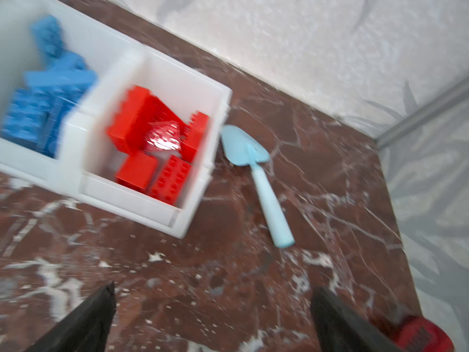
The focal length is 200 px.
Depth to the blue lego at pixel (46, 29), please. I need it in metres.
It's about 0.228 m away.
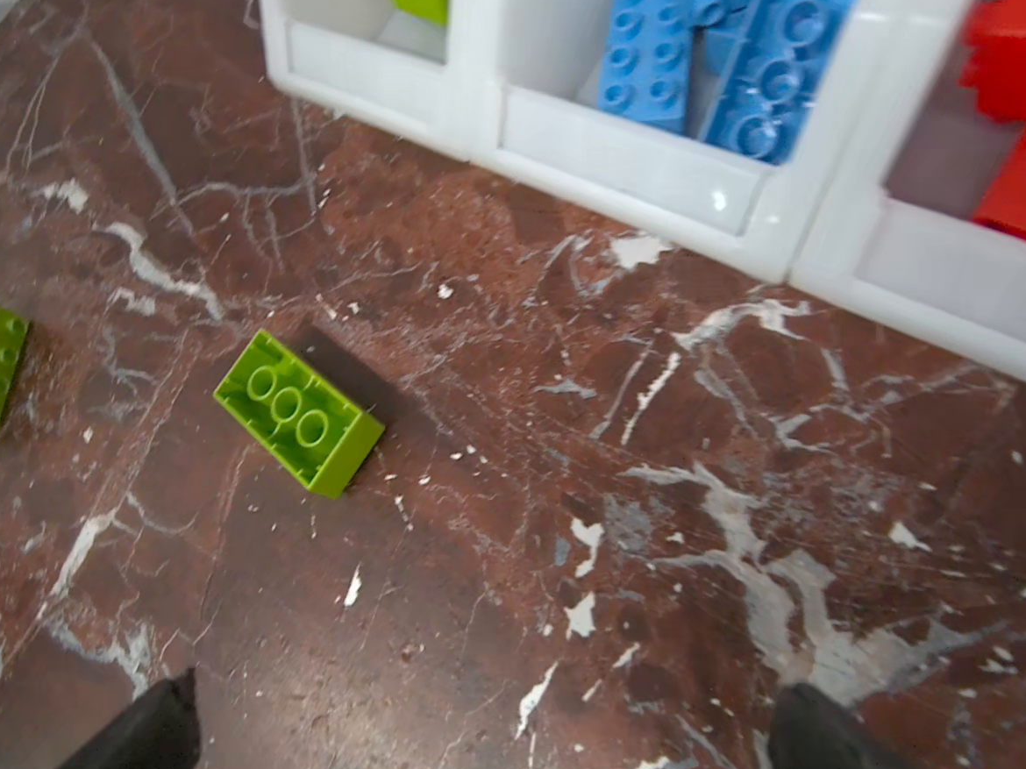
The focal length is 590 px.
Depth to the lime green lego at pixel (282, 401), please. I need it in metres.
It's about 0.232 m away.
